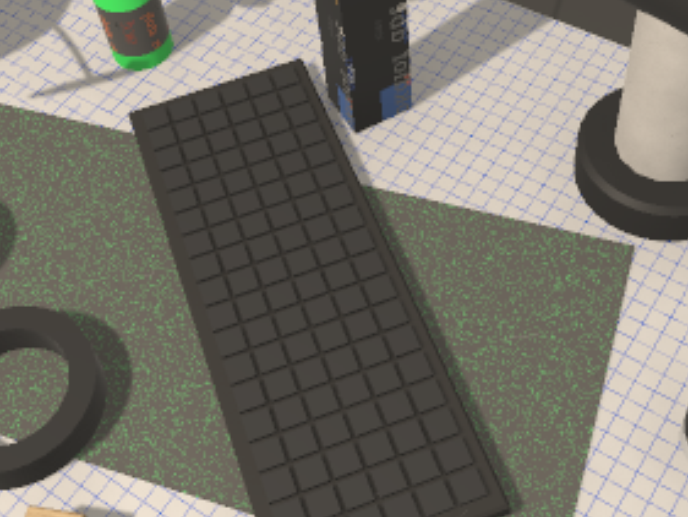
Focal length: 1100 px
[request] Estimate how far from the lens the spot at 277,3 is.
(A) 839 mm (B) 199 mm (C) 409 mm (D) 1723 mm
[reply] A
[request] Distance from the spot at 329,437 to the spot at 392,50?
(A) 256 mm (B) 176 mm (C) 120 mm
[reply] A
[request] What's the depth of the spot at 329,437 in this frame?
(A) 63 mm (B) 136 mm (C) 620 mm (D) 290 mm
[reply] C
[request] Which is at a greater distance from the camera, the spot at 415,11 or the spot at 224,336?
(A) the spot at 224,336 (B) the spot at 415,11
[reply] B
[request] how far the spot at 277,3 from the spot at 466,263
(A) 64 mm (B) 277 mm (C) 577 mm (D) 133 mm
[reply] B
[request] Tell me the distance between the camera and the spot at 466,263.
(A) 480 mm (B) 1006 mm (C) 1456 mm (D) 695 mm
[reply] D
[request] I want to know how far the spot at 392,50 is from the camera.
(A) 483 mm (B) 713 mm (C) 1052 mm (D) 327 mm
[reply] B
